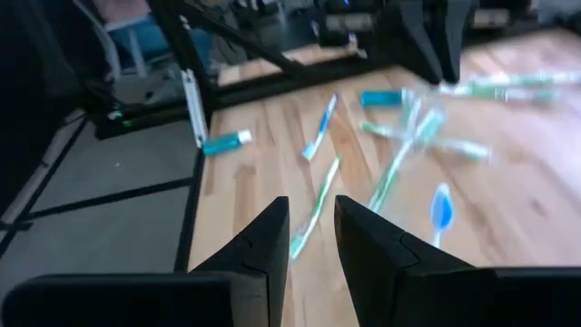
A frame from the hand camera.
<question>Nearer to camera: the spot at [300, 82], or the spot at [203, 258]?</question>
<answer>spot at [203, 258]</answer>
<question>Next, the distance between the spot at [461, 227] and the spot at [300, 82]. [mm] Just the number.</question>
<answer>416</answer>
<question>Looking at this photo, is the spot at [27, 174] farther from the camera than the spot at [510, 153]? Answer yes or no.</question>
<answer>yes</answer>
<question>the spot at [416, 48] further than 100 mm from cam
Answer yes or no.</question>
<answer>yes</answer>
